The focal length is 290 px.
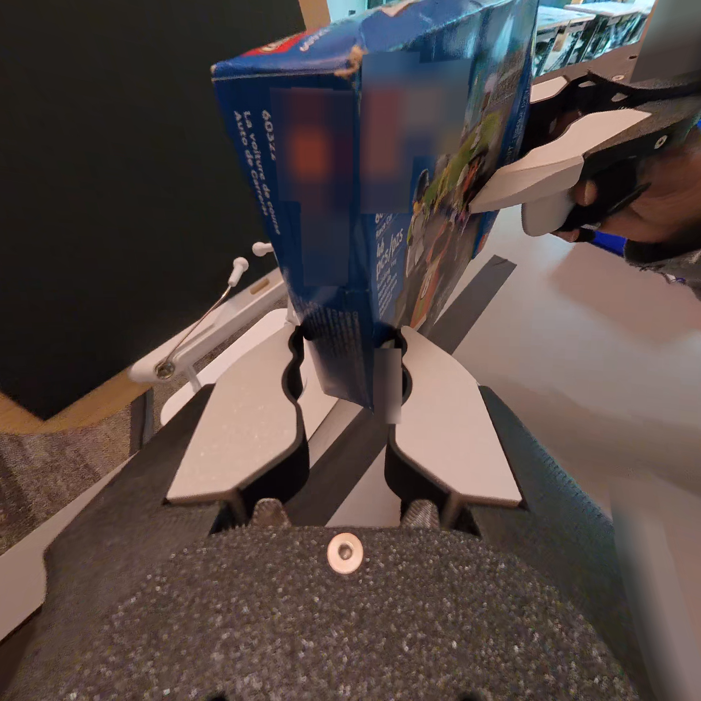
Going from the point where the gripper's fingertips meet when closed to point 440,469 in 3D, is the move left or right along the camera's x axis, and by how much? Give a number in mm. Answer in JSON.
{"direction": "right", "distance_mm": 22}

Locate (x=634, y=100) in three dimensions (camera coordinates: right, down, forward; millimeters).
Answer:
(159, -140, 165)

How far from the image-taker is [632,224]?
231mm

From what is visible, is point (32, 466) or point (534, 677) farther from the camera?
point (32, 466)

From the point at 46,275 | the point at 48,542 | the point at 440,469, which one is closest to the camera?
the point at 440,469

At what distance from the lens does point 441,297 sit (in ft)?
0.692

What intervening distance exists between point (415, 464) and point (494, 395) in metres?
0.038

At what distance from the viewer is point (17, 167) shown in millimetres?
133

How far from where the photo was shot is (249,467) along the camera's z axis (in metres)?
0.066

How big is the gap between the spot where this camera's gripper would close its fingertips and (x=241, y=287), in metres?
0.121

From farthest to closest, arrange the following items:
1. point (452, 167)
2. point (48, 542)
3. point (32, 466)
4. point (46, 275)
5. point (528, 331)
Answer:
point (32, 466), point (528, 331), point (48, 542), point (46, 275), point (452, 167)

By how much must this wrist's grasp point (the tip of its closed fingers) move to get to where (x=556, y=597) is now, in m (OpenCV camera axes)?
(0.033, 0.047, -0.099)

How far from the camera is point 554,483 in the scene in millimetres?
65

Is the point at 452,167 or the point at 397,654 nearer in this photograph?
the point at 397,654

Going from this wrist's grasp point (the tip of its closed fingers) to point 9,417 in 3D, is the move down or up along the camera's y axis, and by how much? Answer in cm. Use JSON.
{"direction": "down", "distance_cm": 4.3}

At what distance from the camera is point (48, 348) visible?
153mm

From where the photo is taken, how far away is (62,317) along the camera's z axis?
0.506 feet

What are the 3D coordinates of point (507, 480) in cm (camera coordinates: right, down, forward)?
(3.5, 2.9, 6.5)

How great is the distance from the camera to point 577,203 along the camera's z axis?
187 mm

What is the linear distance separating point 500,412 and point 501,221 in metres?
0.722

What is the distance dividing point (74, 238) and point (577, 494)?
0.228 meters

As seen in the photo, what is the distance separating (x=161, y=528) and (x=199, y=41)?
253 millimetres

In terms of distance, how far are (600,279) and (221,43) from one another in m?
0.665

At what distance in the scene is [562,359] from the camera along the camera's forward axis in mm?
429

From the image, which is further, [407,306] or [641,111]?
[641,111]

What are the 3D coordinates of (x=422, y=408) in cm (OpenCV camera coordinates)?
(2.1, 1.6, 8.4)

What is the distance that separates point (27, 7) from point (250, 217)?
0.122 m
